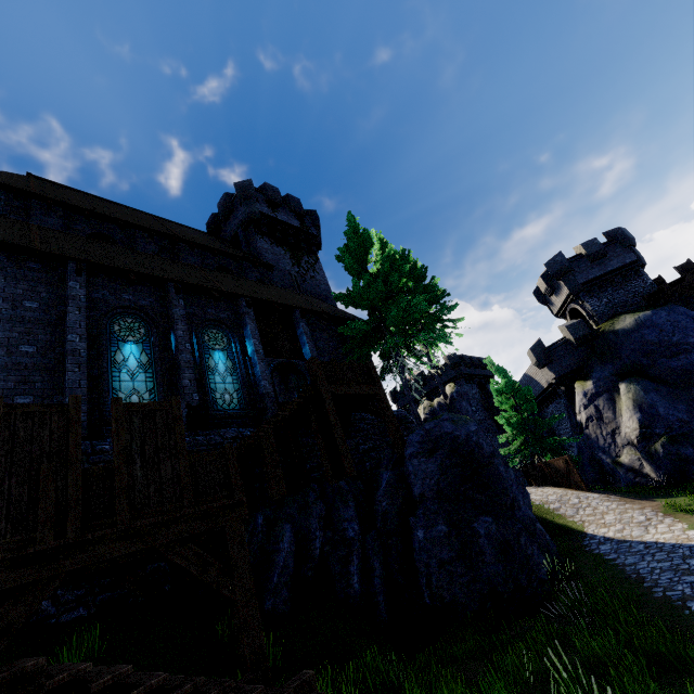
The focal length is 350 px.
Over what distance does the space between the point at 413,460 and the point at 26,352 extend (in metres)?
11.9

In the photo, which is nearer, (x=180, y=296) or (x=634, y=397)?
(x=180, y=296)

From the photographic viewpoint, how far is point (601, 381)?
2447cm

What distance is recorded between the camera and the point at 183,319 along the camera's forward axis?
41.6ft

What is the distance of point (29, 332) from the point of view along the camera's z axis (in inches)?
379

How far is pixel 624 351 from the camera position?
24.2 m

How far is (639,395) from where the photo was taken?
21.4 meters

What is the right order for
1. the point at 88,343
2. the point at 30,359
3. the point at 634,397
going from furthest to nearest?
the point at 634,397 > the point at 88,343 > the point at 30,359

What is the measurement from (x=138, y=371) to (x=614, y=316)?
31.5 metres

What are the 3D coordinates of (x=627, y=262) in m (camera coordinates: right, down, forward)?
(22.59, -6.77, 27.97)

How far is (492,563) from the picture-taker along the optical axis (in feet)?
35.4

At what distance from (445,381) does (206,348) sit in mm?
36116

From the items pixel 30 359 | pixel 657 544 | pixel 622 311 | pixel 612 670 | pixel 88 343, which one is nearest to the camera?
pixel 612 670

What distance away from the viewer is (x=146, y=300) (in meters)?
12.6

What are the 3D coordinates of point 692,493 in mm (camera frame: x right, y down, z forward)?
(15801, 6722, 15875)

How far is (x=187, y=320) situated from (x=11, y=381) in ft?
17.8

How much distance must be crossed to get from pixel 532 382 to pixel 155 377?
34.0m

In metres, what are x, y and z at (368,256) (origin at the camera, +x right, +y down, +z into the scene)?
(1.18, -5.05, 19.34)

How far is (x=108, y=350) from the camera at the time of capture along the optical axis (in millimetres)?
10852

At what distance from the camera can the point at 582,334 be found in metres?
26.9

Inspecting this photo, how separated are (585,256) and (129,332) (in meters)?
33.2

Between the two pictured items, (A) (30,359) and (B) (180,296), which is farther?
(B) (180,296)
